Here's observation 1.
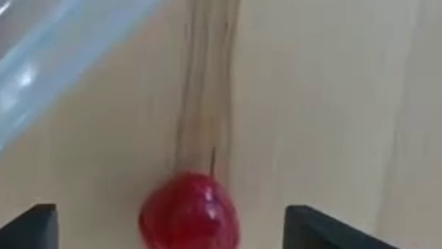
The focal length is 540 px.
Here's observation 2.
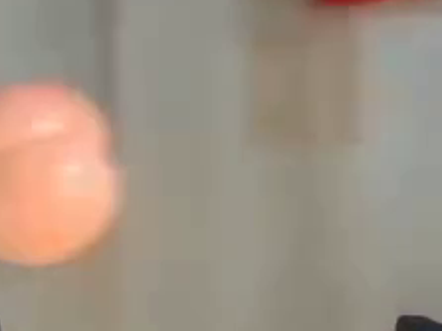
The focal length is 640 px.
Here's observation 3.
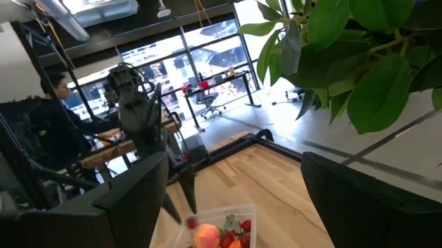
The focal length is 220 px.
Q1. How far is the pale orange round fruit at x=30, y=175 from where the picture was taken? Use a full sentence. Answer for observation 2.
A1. From the lens, the pale orange round fruit at x=30, y=175 is about 201 millimetres away.

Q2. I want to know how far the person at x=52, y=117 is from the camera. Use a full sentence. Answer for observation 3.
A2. The depth at the person at x=52, y=117 is 1786 millimetres.

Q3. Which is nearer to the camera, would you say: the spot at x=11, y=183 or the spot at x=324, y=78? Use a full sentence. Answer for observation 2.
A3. From the camera's viewpoint, the closer of the spot at x=11, y=183 and the spot at x=324, y=78 is the spot at x=11, y=183.

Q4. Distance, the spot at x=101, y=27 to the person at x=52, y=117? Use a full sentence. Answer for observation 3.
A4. The actual distance between the spot at x=101, y=27 and the person at x=52, y=117 is close to 2866 millimetres.

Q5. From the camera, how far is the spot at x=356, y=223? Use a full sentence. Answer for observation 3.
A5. The z-distance from the camera to the spot at x=356, y=223 is 73 millimetres.

